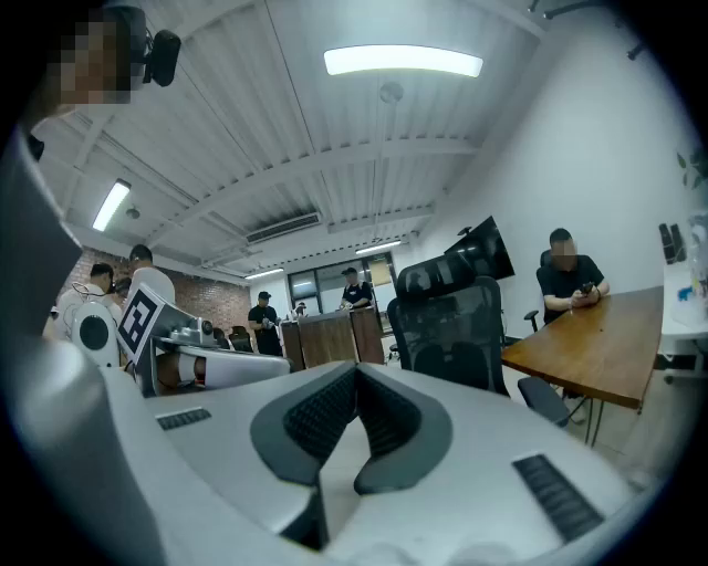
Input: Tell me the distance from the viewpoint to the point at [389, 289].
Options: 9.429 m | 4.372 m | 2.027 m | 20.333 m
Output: 4.372 m
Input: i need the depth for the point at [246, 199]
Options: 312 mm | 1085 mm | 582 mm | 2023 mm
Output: 2023 mm
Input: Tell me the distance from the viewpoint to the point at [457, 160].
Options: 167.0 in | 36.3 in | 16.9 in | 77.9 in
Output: 77.9 in
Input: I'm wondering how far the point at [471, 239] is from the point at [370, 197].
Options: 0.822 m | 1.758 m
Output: 1.758 m
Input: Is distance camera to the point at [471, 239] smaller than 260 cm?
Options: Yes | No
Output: Yes
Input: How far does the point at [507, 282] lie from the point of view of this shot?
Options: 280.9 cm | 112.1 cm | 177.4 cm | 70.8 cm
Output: 177.4 cm
